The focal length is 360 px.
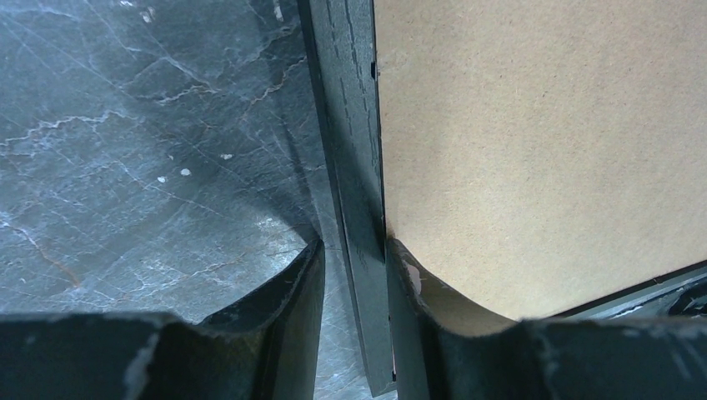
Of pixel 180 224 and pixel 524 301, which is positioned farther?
pixel 524 301

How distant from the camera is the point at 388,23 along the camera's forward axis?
0.091 metres

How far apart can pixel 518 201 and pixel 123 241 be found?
0.501ft

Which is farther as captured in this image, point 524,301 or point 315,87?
point 524,301

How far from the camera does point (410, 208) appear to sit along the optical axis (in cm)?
13.8

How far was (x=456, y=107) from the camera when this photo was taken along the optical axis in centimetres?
11.3

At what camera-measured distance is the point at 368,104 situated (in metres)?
0.104

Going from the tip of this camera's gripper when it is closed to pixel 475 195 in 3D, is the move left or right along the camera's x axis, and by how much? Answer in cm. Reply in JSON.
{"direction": "right", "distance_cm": 4.8}

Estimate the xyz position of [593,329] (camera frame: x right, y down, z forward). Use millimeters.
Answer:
(22, 12, 33)

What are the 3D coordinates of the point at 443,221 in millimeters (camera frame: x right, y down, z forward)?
(35, 8, 149)

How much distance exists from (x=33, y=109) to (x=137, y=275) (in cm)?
6.6

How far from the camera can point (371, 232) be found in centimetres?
14.1

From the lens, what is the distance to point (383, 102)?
0.345 ft

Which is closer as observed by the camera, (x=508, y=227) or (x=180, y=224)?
(x=180, y=224)

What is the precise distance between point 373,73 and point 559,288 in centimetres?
20.1

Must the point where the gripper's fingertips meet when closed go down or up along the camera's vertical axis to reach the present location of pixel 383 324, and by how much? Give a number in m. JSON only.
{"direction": "down", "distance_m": 0.047}

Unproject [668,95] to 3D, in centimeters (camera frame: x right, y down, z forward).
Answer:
(12.0, -4.1, 13.9)

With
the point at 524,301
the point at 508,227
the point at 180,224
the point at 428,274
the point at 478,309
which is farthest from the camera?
the point at 524,301

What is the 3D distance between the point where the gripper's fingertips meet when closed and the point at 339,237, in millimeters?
7

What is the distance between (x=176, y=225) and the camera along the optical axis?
12.3cm

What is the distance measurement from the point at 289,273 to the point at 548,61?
102mm

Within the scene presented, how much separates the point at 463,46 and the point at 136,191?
4.19 inches

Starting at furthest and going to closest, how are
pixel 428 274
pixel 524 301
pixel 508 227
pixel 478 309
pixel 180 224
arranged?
pixel 524 301 → pixel 508 227 → pixel 180 224 → pixel 428 274 → pixel 478 309

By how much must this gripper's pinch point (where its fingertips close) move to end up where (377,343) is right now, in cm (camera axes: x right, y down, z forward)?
(1.2, 6.2, 5.4)

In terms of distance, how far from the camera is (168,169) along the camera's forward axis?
0.357ft

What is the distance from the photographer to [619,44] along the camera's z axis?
0.115 meters

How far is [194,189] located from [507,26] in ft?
0.348
